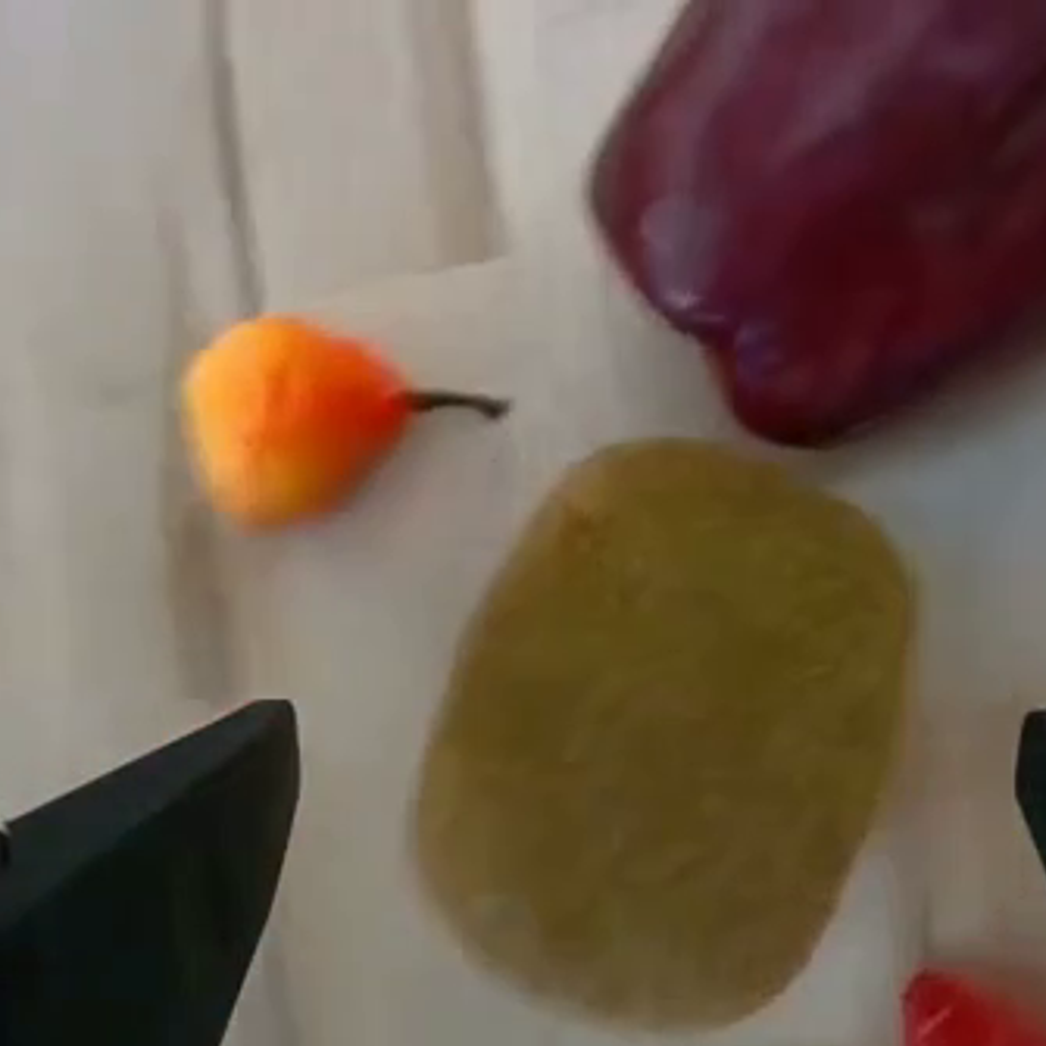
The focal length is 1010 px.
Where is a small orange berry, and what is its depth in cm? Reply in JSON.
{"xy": [288, 413], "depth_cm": 14.4}
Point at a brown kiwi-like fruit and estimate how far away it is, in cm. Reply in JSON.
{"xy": [663, 725], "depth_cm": 11.2}
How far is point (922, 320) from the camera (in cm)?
10.5
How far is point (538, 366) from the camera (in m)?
0.163
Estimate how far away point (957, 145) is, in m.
0.099
